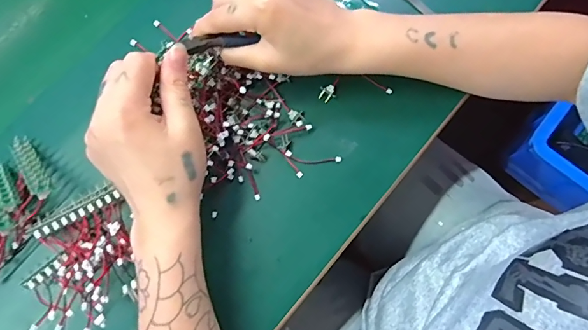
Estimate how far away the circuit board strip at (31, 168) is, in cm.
34.0
